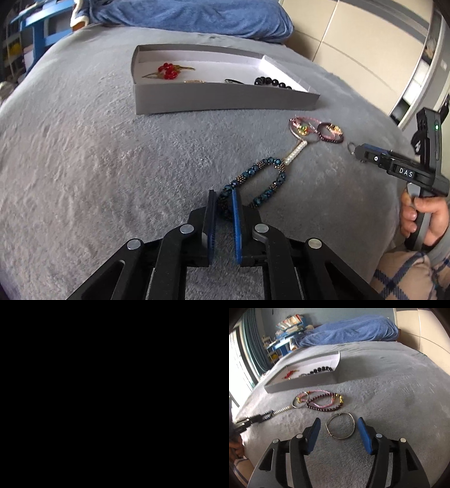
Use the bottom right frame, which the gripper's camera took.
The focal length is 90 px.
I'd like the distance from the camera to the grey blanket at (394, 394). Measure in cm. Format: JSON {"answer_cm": 15.1}
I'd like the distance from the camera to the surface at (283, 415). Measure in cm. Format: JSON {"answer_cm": 16.3}
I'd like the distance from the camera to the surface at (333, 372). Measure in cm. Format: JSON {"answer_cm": 18.9}
